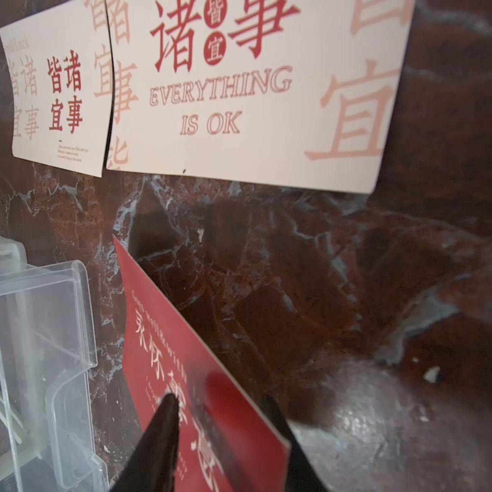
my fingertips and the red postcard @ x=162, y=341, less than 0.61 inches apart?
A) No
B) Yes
A
